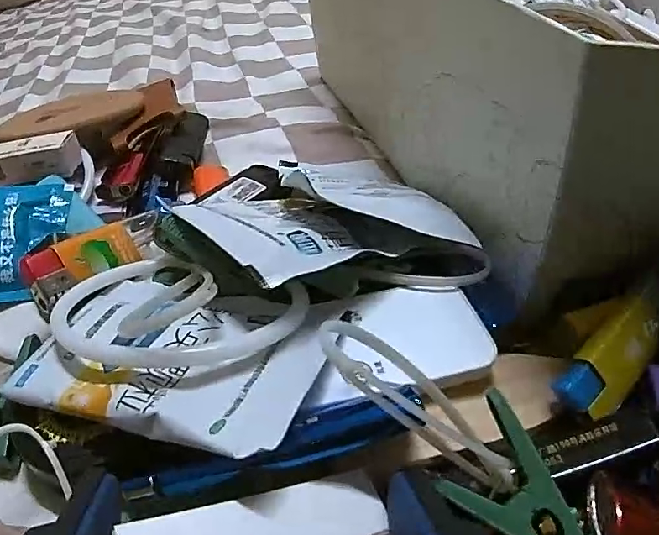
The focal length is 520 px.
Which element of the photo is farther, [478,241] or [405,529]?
[478,241]

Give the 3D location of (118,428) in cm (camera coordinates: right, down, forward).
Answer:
(-5.6, 4.3, 12.6)

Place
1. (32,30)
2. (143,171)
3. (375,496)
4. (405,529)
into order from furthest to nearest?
(32,30) > (143,171) > (375,496) > (405,529)

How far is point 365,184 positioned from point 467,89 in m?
0.055

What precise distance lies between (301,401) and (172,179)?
0.170m

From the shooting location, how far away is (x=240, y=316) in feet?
0.491

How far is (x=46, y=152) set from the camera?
0.753ft

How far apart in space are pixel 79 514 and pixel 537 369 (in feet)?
0.450

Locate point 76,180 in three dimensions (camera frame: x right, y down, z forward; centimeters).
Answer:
(-12.8, -4.8, 24.2)

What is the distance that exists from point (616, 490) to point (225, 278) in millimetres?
124

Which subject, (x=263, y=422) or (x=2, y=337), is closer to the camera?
(x=263, y=422)

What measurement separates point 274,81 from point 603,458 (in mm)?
331

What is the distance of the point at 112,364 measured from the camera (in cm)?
12.5

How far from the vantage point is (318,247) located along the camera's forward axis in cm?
15.7

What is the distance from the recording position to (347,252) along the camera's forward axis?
0.161 meters

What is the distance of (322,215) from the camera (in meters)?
0.173

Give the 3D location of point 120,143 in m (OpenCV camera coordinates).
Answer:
(-0.111, -0.071, 0.260)

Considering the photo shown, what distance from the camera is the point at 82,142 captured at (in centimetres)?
25.5

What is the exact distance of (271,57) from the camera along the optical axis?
40.4 centimetres

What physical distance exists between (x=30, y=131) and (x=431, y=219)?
0.722 feet

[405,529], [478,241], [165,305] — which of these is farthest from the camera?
[478,241]

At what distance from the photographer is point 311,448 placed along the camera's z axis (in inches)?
4.79
